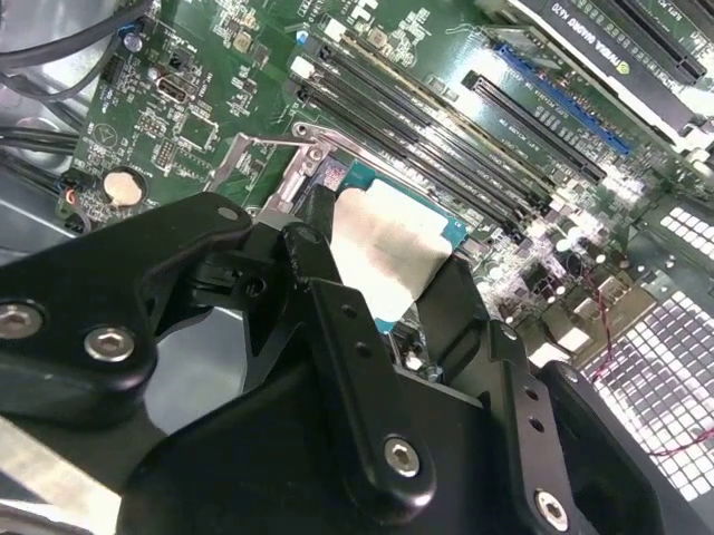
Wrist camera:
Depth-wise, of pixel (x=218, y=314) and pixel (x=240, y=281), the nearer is pixel (x=240, y=281).
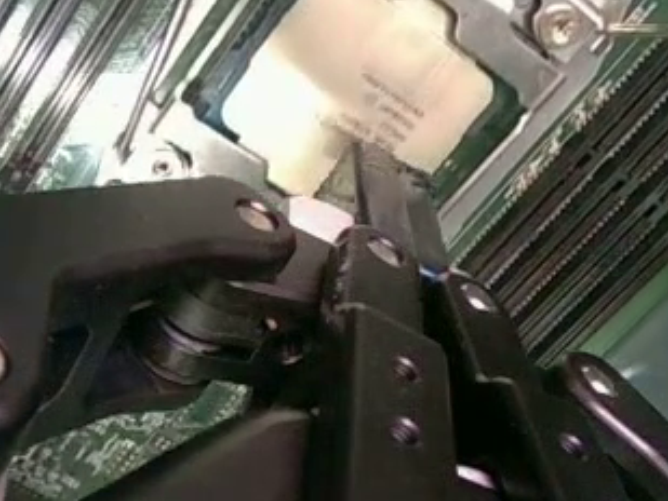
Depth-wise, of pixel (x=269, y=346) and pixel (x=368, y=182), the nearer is pixel (x=269, y=346).
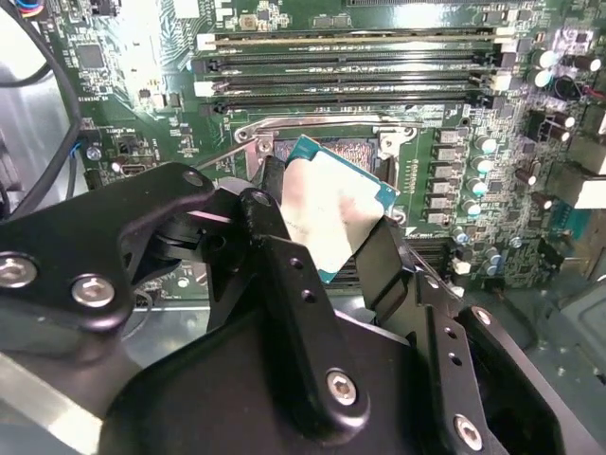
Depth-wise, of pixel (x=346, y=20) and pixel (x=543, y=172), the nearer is pixel (x=346, y=20).
